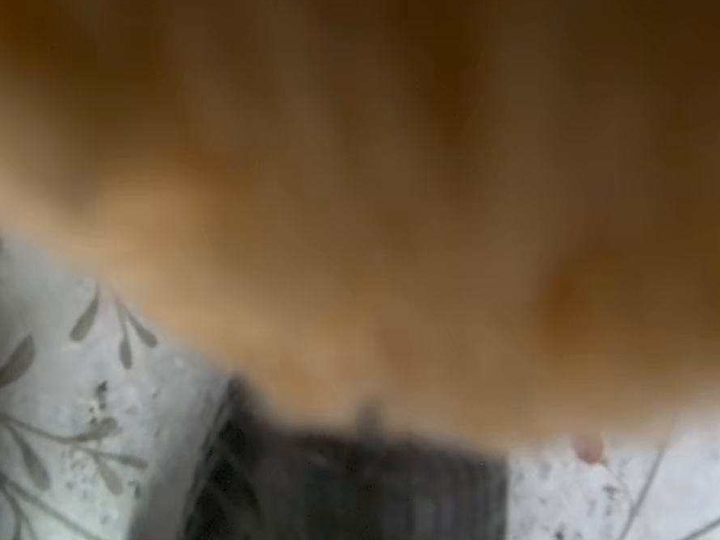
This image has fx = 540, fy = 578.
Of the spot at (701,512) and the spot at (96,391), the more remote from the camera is the spot at (701,512).
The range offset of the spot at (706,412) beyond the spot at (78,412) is 0.8 inches.
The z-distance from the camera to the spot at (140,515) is 3.6 inches.
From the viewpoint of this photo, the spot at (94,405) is 3.5 inches away.
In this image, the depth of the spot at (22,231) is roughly 3.3 inches.
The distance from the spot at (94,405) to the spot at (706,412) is 4.4 inches.
